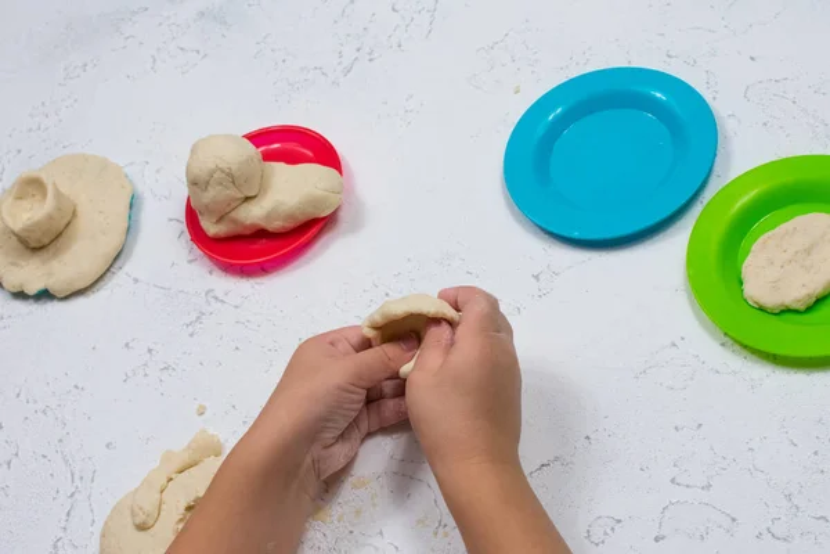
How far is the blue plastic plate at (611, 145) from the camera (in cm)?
85.0
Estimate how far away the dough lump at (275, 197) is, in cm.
86.7
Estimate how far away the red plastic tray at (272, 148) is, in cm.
88.8
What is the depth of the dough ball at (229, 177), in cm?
85.7
